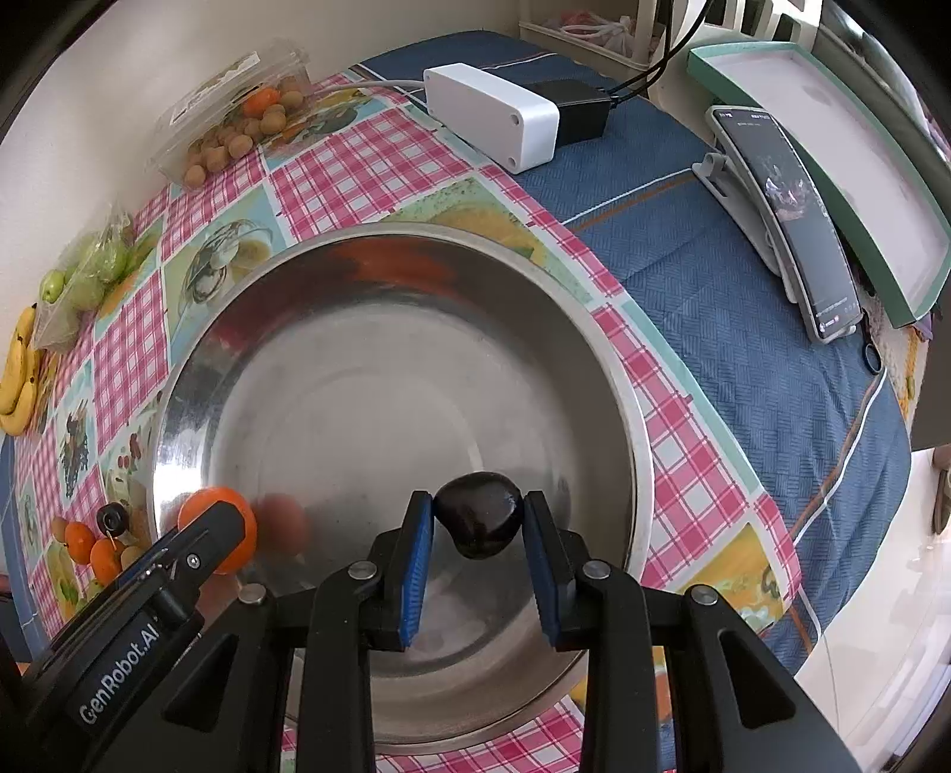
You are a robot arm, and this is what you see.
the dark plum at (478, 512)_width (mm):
27
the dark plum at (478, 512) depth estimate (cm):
11
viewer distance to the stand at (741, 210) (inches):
7
